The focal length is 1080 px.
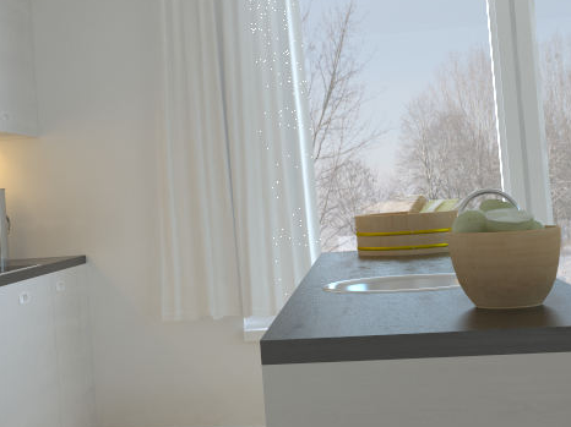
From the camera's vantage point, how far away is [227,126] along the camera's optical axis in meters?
5.19

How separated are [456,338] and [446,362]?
42 millimetres

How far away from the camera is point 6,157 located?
5317 millimetres

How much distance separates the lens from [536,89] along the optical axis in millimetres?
5180

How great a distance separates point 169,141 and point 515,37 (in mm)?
1712

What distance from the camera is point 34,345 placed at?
4411 mm

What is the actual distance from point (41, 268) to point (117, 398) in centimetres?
103

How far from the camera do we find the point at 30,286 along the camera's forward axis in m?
4.39

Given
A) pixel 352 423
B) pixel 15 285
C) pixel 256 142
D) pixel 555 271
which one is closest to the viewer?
pixel 352 423

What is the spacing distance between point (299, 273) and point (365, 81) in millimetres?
981

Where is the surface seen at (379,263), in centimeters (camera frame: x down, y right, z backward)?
(15, 28, -339)

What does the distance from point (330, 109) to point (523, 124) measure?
2.97ft

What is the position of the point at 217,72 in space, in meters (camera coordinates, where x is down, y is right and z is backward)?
(-0.67, -0.32, -5.15)

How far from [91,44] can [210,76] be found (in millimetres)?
633

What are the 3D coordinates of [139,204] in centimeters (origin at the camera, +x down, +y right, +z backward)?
(-4, -72, -527)

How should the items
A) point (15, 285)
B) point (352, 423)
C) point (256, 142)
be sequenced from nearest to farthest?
point (352, 423), point (15, 285), point (256, 142)

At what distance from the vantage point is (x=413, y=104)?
17.2ft

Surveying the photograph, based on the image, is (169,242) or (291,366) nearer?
(291,366)

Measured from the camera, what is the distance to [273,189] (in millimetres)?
5123

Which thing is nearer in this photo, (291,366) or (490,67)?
(291,366)

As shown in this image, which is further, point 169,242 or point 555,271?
point 169,242

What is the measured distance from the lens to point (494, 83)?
5.23 metres

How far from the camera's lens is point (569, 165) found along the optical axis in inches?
205
